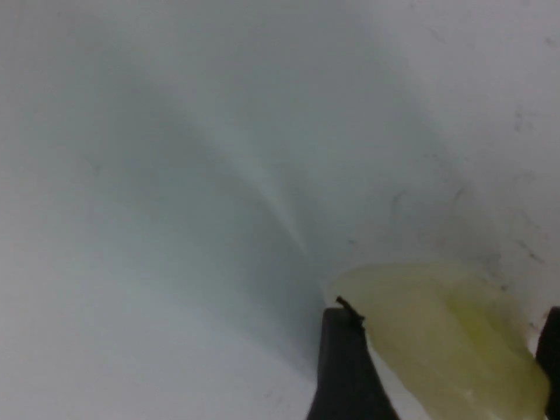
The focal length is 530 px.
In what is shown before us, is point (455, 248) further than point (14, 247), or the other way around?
point (455, 248)

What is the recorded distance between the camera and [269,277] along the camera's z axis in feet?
0.403

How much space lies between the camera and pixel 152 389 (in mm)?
120

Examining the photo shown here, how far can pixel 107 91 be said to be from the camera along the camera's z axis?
0.358 feet

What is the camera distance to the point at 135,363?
0.118 meters

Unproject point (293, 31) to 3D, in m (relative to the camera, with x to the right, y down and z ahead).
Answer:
(0.003, -0.039, 0.116)

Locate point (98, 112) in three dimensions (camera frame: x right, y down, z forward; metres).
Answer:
(-0.038, -0.021, 0.109)

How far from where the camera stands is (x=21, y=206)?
0.108 metres

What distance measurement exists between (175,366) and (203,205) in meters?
0.038

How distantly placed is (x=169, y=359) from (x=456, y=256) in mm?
74

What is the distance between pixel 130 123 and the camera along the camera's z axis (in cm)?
11.1

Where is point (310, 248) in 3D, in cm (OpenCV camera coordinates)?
(0.7, 0.9, 12.4)

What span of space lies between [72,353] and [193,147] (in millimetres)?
53

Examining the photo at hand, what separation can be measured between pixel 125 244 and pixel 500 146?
0.301 ft

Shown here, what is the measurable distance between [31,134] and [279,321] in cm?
6.9

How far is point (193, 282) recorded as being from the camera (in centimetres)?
11.9

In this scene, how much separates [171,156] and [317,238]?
39 millimetres

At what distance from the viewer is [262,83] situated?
4.58 inches

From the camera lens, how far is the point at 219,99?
0.115 metres

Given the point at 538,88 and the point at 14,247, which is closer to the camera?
the point at 14,247
